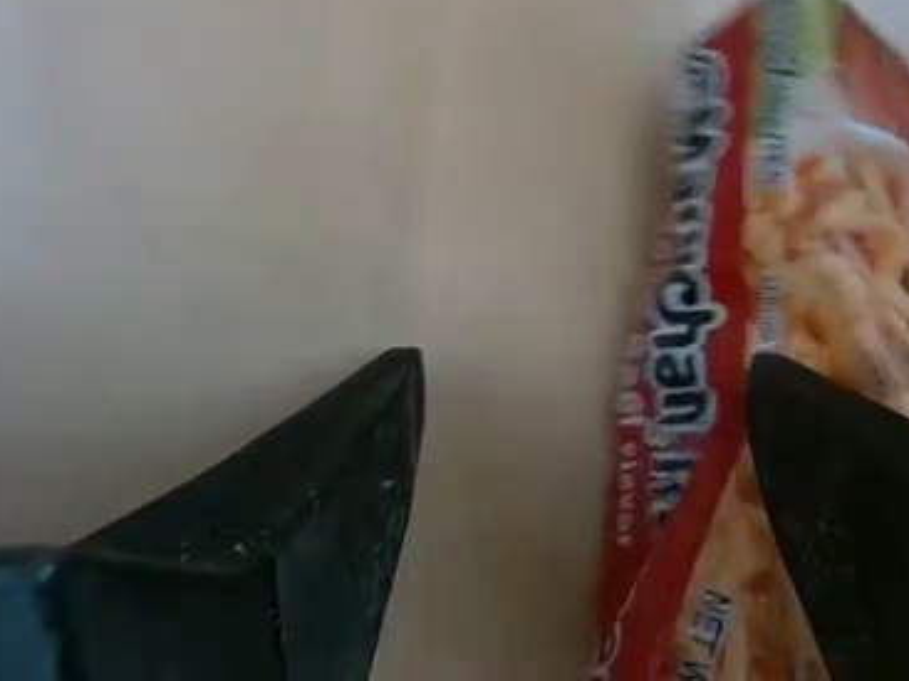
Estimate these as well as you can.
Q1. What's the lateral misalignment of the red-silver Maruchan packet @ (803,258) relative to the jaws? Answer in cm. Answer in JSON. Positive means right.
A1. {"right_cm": 3}

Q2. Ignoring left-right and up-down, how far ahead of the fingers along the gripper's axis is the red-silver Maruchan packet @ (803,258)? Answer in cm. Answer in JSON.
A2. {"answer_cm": 1}

